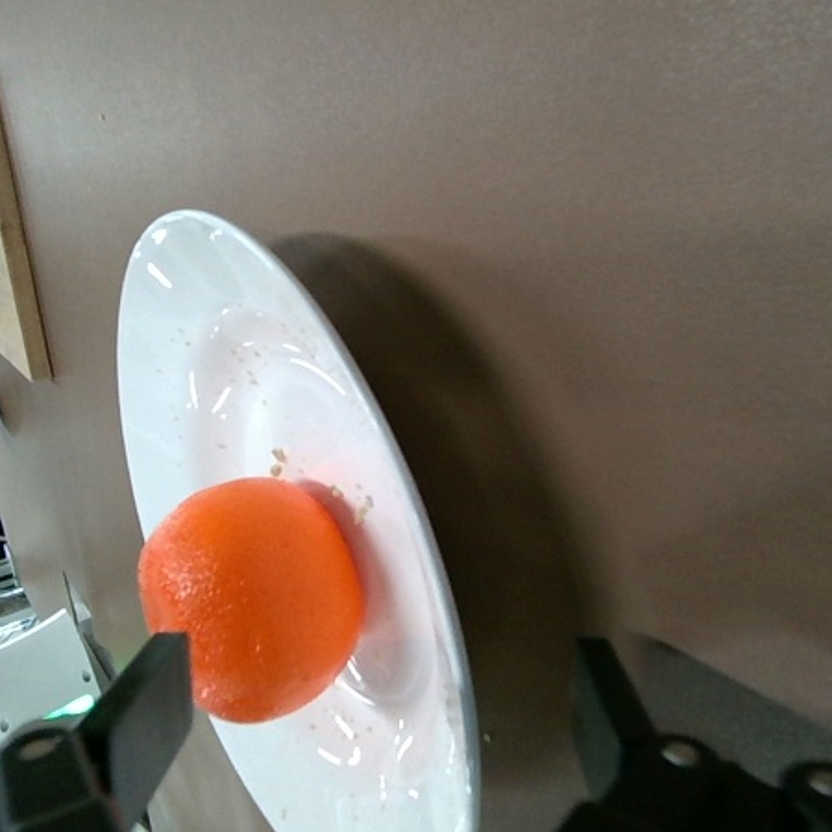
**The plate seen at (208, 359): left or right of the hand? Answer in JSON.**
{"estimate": "left"}

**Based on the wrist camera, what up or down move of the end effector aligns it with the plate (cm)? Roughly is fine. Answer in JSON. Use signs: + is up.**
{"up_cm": 6}

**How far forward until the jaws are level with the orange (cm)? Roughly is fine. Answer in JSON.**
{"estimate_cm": 4}

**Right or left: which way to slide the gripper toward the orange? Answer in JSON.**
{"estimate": "left"}

